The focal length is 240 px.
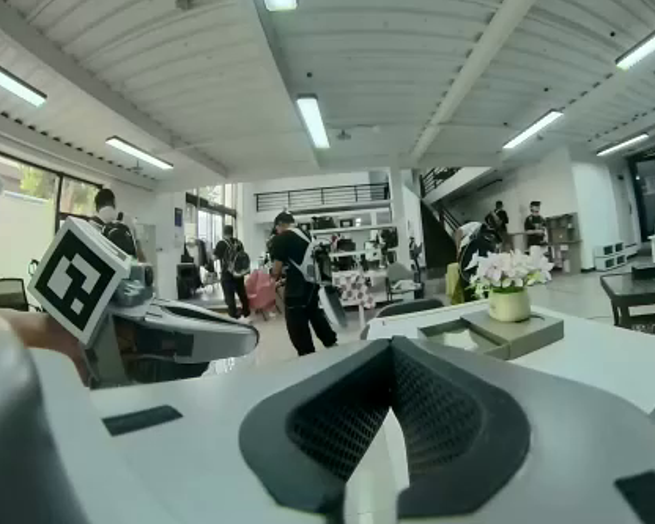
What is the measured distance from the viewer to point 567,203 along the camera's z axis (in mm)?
3227

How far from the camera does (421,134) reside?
11.122ft

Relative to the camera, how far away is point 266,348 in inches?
119.23

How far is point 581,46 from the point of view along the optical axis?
87.9 cm

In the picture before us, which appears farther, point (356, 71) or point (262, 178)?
point (262, 178)

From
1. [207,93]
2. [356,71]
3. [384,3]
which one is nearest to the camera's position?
[384,3]

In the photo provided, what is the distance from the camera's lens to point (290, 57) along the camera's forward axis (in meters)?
1.807

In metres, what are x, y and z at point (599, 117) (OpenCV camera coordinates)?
(4.428, -2.331, 1.850)

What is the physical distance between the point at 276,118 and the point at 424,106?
2.023m

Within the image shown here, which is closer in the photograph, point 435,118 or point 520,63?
point 520,63

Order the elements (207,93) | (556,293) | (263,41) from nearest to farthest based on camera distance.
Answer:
(263,41) → (207,93) → (556,293)

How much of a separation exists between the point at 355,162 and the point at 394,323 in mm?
4221

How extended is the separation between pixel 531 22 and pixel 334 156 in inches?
149.09

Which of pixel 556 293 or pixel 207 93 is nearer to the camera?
pixel 207 93

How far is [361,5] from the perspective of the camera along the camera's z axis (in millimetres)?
1184

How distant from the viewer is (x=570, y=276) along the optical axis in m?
3.154

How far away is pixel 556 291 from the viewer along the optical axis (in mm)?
2685

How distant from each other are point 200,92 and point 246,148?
1555 millimetres

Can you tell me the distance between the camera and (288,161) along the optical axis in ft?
14.703

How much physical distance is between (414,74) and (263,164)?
11.166 feet

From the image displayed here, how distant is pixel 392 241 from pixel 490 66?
123.60 inches

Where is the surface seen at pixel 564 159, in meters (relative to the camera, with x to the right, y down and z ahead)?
(4.786, -2.002, 3.046)

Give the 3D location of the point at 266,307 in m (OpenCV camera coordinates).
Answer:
(-1.110, 0.834, 4.493)
